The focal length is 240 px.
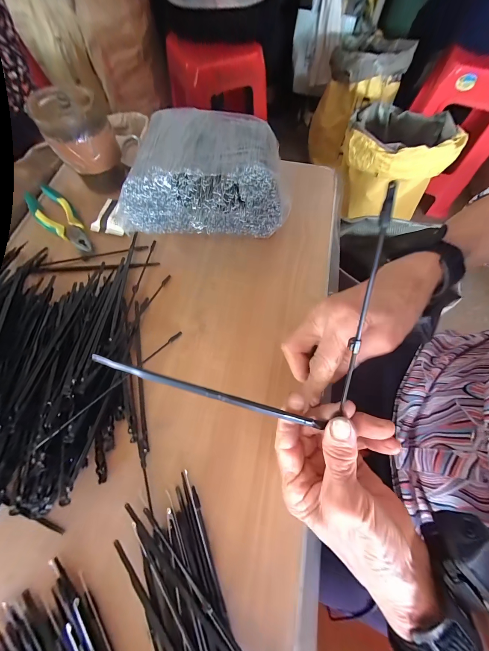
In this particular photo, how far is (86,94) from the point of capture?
1.034 feet

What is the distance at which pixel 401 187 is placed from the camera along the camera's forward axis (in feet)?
2.624

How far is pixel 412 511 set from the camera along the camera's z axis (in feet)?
0.856

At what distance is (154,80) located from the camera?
3.426ft

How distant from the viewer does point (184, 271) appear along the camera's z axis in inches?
13.26

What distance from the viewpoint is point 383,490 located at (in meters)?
0.194

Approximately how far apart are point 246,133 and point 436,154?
0.726 meters

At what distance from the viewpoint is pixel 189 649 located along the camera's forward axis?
7.46 inches

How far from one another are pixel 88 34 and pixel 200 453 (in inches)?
58.85

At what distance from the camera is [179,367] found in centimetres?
28.9

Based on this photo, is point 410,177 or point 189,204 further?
point 410,177

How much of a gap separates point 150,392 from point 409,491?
312 millimetres

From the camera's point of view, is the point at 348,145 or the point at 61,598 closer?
the point at 61,598

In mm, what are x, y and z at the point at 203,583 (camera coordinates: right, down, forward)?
(-35, 220, 205)

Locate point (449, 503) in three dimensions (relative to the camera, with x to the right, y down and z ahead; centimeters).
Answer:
(20.5, 17.8, 24.1)

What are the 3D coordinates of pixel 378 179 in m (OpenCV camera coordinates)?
(0.443, -0.485, 0.798)

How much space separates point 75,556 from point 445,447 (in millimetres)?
374

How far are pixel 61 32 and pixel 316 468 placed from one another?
5.465 feet

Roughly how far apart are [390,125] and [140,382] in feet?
3.840

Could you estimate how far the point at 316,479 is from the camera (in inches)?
7.43

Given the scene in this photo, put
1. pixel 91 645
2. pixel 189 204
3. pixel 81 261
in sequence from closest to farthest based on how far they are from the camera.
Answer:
pixel 91 645 < pixel 189 204 < pixel 81 261

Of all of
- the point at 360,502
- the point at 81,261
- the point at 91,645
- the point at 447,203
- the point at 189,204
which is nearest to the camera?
the point at 360,502

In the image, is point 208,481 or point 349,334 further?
point 208,481
